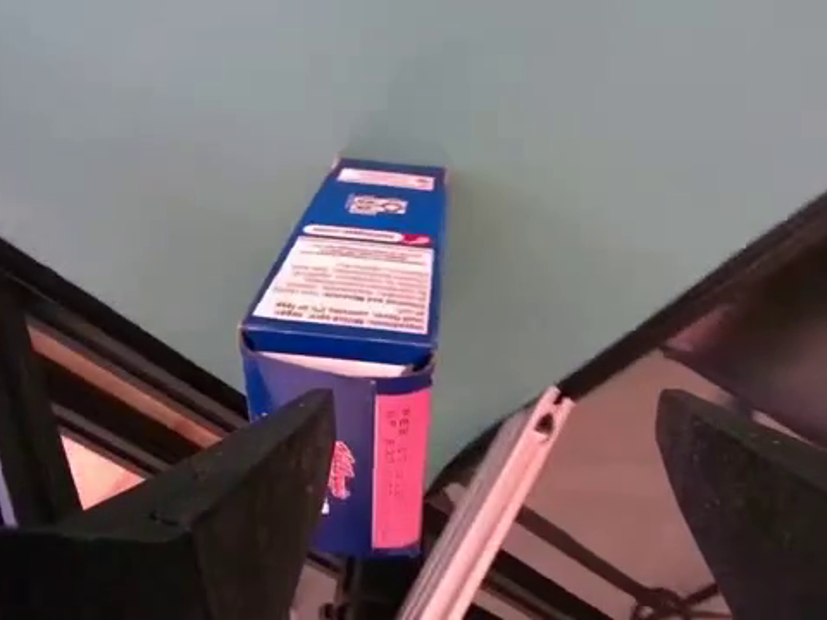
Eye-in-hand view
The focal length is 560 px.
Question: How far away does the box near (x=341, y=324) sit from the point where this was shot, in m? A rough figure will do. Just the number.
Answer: 0.12

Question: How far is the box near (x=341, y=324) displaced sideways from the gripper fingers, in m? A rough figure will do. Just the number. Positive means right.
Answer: -0.03

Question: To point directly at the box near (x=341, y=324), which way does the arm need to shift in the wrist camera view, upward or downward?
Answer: up

